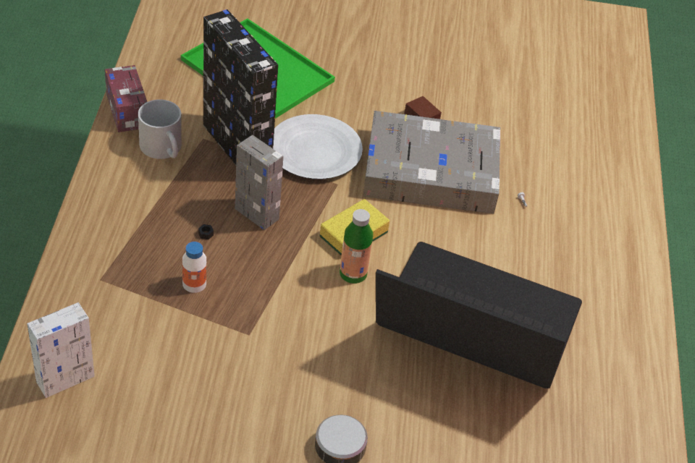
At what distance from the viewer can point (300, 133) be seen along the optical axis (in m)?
2.557

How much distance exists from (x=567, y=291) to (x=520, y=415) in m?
0.311

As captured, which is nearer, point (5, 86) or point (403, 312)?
point (403, 312)

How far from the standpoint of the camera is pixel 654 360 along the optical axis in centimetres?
223.2

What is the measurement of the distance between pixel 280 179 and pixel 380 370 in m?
0.411

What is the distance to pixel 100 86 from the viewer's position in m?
3.964

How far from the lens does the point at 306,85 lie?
2.667 m

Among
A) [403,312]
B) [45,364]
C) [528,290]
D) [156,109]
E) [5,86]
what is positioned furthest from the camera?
[5,86]

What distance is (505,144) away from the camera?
2598 millimetres

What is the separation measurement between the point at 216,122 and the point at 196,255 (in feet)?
1.311

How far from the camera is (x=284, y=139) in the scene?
2.533 metres

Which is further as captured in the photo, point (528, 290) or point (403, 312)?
point (528, 290)

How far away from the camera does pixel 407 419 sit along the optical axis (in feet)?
6.876

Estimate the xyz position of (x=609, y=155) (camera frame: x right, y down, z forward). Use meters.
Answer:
(0.552, -0.161, 2.604)

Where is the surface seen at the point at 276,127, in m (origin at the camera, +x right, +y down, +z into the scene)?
(-0.147, -0.214, 2.545)

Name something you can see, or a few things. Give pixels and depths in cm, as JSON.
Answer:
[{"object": "bottle", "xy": [194, 268], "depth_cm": 219.7}, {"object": "block", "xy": [422, 108], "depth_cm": 260.6}]

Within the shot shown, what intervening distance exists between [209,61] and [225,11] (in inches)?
4.13

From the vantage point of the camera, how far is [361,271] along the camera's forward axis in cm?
227.6
